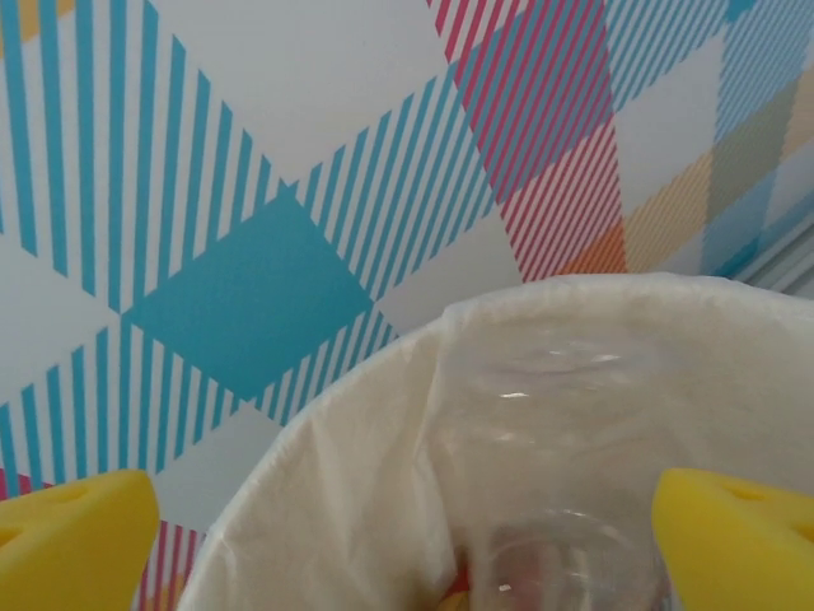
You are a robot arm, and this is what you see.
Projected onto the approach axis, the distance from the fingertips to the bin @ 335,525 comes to 8.0 cm.
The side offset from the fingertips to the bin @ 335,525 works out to 2.8 cm left.
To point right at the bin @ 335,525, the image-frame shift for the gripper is down.
